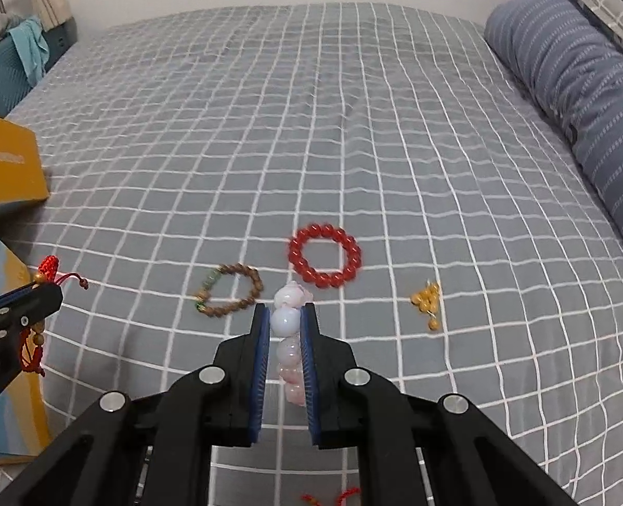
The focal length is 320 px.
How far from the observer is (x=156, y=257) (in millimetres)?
314

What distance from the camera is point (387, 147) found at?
441mm

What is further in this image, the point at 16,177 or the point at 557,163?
the point at 557,163

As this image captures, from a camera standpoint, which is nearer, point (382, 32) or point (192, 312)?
point (192, 312)

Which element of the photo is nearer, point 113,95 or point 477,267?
point 477,267

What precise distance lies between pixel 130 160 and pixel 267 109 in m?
0.242

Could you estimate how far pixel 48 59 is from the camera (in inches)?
27.28

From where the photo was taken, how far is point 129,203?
0.364 meters

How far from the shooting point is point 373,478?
47mm

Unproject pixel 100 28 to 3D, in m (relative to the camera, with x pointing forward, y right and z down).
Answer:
(0.804, -0.803, -0.863)

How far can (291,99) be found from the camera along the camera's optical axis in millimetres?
523

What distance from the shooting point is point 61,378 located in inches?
8.77

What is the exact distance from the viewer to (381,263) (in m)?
0.313

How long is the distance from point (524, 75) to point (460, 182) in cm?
48.6

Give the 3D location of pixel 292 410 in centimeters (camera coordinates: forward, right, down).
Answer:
(22.9, -1.3, 12.4)

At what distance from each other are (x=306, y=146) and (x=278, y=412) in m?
0.346

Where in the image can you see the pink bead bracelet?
(284,320)

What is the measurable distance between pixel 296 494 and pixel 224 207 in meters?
0.305
